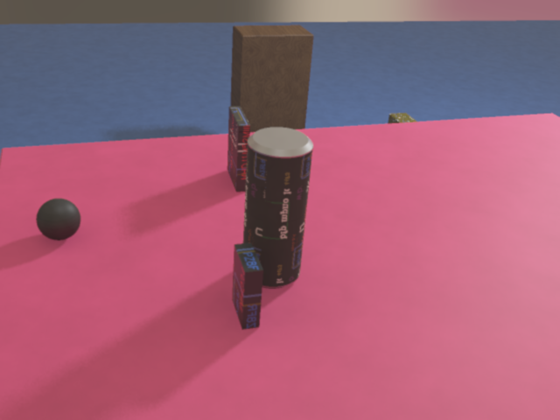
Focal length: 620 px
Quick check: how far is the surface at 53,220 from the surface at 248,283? 20.8 centimeters
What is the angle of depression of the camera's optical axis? 30 deg
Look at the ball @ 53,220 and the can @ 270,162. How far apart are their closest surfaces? 15.9 centimeters
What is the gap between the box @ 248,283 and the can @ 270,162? 1.6 centimeters
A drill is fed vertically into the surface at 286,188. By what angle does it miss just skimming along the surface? 0 deg
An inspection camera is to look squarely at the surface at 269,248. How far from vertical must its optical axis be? 90 deg
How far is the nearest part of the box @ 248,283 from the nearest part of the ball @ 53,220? 16.8 centimeters
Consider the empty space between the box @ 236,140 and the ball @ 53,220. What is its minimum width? 17.5 centimeters
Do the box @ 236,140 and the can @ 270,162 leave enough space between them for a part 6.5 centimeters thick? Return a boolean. True
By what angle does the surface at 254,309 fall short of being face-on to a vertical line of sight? 90 deg
